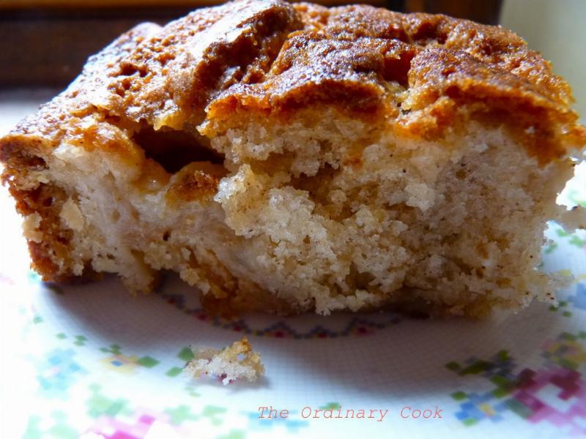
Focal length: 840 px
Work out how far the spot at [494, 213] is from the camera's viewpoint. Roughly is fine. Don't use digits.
fourteen centimetres
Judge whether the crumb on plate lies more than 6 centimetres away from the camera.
yes
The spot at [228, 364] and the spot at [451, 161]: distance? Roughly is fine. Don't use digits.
five centimetres
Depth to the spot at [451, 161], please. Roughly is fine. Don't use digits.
thirteen centimetres
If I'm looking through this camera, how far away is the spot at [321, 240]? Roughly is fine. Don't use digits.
fourteen centimetres
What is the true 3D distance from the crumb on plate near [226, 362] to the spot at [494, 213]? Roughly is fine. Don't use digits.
five centimetres
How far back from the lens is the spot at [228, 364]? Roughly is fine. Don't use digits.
fourteen centimetres
